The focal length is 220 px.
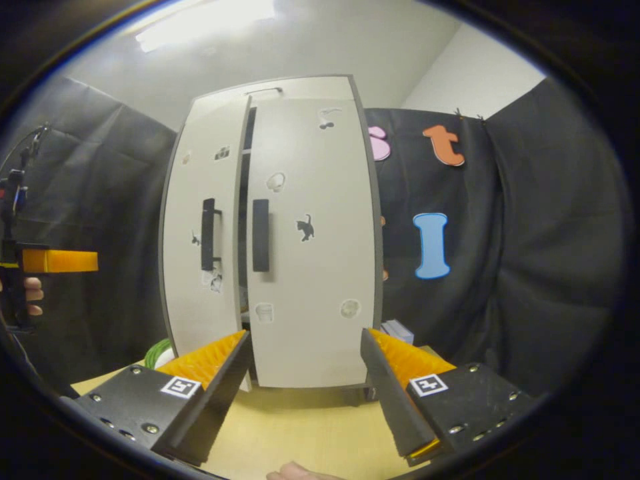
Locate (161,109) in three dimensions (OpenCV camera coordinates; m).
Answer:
(-1.188, -1.169, 0.981)

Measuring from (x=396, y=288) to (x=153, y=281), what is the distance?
124.5 centimetres

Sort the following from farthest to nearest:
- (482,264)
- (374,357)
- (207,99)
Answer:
(482,264) → (207,99) → (374,357)

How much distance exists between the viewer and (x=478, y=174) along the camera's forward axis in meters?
0.79

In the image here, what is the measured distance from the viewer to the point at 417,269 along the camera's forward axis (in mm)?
858

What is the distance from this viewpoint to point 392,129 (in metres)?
0.91

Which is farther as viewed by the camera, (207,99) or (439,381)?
(207,99)

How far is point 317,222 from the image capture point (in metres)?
0.40

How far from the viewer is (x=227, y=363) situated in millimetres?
88

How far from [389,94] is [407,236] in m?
2.17

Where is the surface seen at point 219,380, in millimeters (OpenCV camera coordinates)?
(-45, 74, 70)

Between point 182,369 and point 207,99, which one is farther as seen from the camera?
point 207,99

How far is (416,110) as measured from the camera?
2.912 ft

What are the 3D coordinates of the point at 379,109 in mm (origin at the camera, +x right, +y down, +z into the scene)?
(341, -814, 934)

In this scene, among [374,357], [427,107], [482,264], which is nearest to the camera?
[374,357]

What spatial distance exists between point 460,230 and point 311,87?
86.7 cm

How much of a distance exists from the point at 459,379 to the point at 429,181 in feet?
3.24

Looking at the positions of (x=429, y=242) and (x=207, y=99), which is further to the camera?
(x=429, y=242)

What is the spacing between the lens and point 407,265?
2.842ft

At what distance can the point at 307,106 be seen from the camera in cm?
45.5

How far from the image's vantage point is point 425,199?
0.86m

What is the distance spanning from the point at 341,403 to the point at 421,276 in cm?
66.2

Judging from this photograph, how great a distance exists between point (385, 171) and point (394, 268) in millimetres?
496
